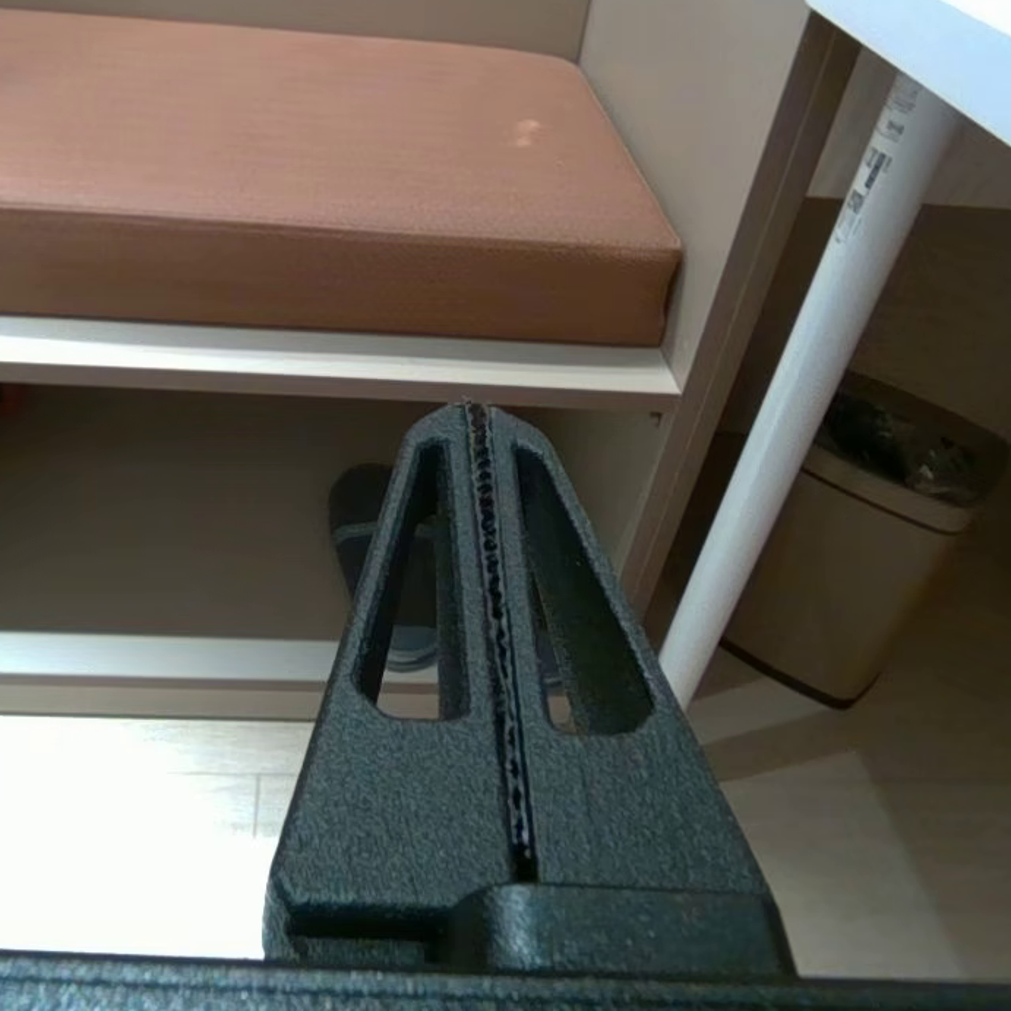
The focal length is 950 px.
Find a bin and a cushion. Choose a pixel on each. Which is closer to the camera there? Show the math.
Bin: pixel (900, 471), depth ≈ 82.2 cm
Cushion: pixel (56, 164), depth ≈ 66.6 cm
Depths: 66.6 < 82.2
Closer: cushion
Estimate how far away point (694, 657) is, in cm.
74.4
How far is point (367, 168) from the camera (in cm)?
70.6
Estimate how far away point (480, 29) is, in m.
0.966
